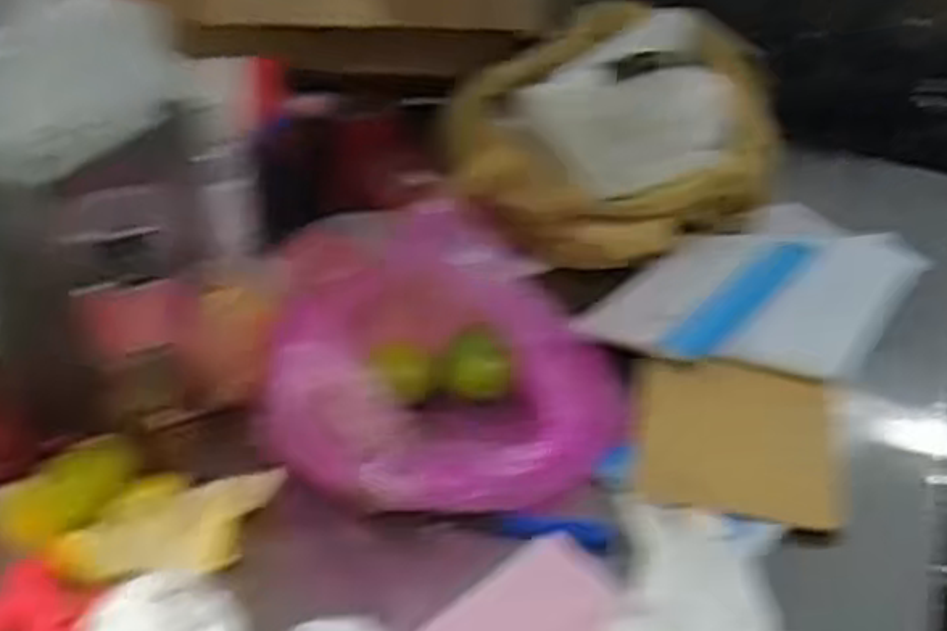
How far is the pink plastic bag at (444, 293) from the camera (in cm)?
80.2
